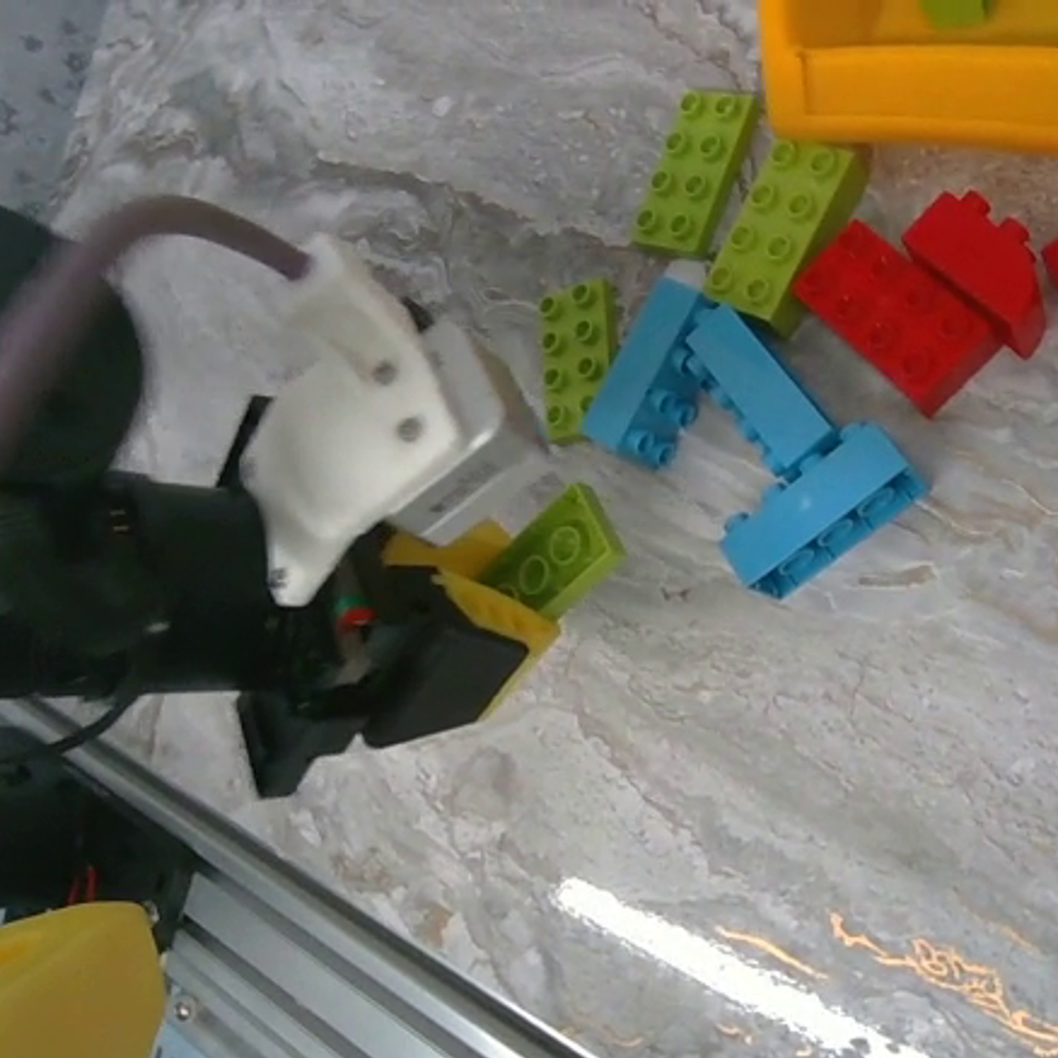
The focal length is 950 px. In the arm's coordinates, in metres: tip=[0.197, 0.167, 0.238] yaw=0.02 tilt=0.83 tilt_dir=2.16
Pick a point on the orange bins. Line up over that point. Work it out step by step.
Orange bins: pixel (957, 102)
Where the gripper would land: (1004, 838)
Error right in the picture ≈ 0.018 m (as if seen from straight overhead; perspective puts the point's pixel left of the landing spot)
Error up in the picture ≈ 0.219 m
Picture right, in the arm's axes = (cos(yaw), sin(yaw)) = (cos(0.02), sin(0.02)) = (1.000, 0.020)
Picture up, in the arm's axes = (-sin(yaw), cos(yaw)) = (-0.020, 1.000)
Move = error right · picture right + error up · picture up = 0.018 · (1.000, 0.020) + 0.219 · (-0.020, 1.000) = (0.014, 0.219) m
Target = tip + move = (0.197, 0.167) + (0.014, 0.219) = (0.211, 0.386) m
Distance to move = √(0.014² + 0.219²) = 0.219 m
Lined up before moving (within 0.02 m)? 0.219 ≥ 0.02, so no
